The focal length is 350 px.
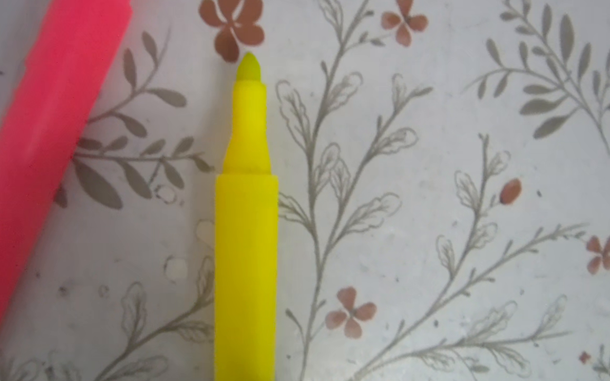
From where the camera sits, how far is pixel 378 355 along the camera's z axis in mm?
105

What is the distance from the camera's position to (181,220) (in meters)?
0.087

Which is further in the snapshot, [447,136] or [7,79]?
[447,136]

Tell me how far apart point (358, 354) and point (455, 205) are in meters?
0.049

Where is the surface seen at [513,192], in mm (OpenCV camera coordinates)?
(60, 1, 115)

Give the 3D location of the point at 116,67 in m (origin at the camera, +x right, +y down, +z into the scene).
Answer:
(-0.046, -0.028, 0.081)

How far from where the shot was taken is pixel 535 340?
0.121 metres

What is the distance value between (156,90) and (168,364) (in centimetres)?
6.6

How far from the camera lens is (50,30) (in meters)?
0.068

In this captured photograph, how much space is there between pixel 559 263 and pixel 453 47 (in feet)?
0.231

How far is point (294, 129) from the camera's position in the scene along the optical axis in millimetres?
95

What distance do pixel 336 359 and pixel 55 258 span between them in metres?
0.079

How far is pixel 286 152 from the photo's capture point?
95 millimetres

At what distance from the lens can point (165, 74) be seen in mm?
85

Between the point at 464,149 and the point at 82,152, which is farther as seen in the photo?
the point at 464,149

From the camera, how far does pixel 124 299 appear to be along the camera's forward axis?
8.3cm

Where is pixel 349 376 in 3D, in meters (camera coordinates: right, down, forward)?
(0.012, 0.051, 0.103)

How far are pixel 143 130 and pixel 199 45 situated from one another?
2.4 cm

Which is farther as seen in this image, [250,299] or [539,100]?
[539,100]

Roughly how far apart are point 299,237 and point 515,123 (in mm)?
70

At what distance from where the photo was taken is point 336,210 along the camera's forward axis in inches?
3.92
